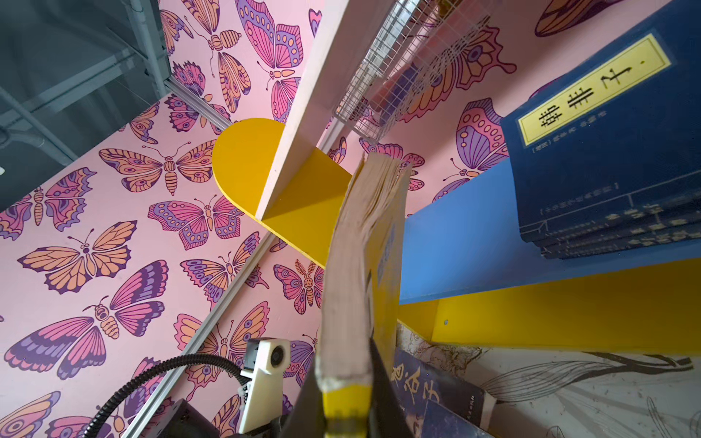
Out of the surface at (585, 34) and the surface at (273, 376), the one further from the camera is the surface at (585, 34).
Between the surface at (549, 269) and the surface at (605, 402), the distance is 15.4 cm.
The surface at (330, 207) lies at a distance from the surface at (273, 376) of about 28.1 cm.
The depth of the surface at (549, 269) is 22.4 cm.
The surface at (585, 34) and the surface at (536, 301) sit about 34.6 cm from each other.
The z-distance from the camera to the surface at (330, 207) is 48.6 cm.
